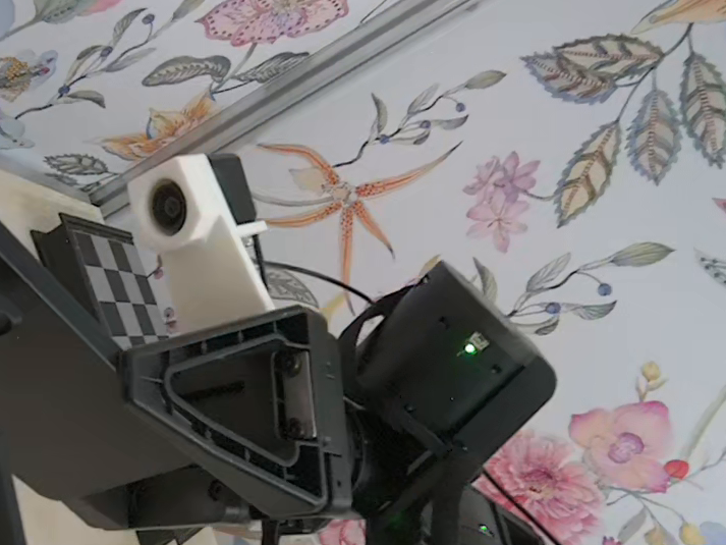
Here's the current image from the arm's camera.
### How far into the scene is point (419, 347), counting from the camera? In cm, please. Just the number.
29.1

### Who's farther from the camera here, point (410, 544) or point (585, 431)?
point (585, 431)

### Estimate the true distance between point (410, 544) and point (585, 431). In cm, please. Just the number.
51.8

